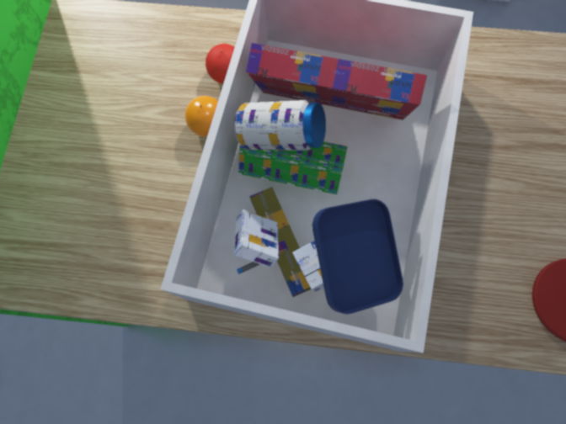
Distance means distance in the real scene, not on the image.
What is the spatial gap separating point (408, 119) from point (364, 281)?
1.314ft

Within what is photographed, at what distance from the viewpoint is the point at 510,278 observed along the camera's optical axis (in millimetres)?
850

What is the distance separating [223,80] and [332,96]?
0.793 feet

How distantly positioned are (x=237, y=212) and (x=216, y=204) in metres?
0.054

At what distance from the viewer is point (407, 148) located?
0.927 m

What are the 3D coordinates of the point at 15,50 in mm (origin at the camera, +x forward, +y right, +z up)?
(956, -561, 338)

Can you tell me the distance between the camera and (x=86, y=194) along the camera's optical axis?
924mm

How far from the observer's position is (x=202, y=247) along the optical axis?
0.837m

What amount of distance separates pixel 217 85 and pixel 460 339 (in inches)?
27.63

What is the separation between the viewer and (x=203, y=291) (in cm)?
69.2

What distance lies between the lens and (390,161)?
0.920m

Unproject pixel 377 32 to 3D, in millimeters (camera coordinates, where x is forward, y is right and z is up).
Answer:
(904, 188, 357)

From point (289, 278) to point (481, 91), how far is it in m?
0.570

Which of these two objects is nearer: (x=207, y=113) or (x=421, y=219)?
(x=421, y=219)

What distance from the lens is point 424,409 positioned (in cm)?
162.2

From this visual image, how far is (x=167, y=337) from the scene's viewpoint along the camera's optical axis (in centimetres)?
172.0

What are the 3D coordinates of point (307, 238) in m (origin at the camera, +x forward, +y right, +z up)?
(0.881, 0.046, -0.051)

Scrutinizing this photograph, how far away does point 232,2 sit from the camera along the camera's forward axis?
2.137 meters

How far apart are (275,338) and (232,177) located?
32.6 centimetres
